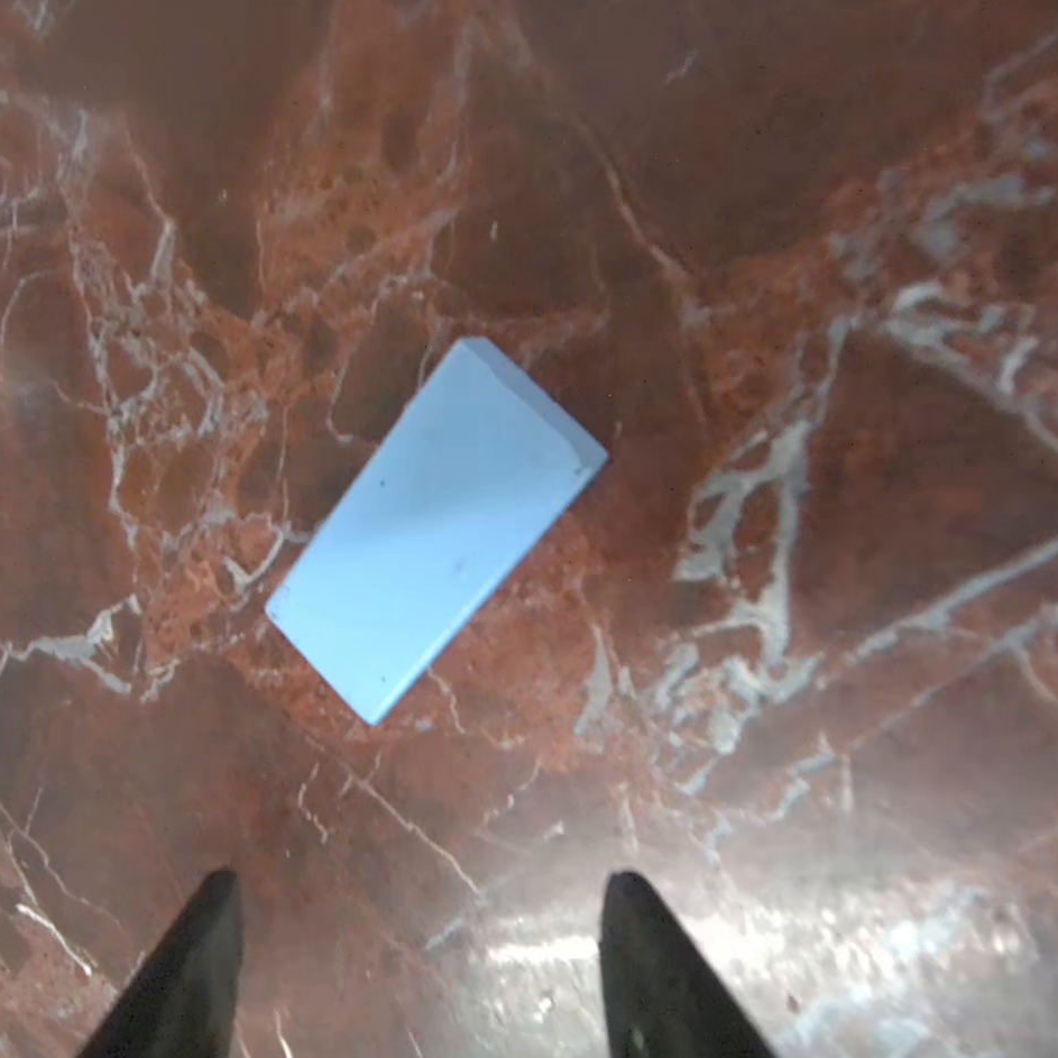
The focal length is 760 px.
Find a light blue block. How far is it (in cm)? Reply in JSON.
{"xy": [484, 463], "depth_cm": 12.0}
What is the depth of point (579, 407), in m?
0.13
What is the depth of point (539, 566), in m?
0.14
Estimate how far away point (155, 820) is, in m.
0.18
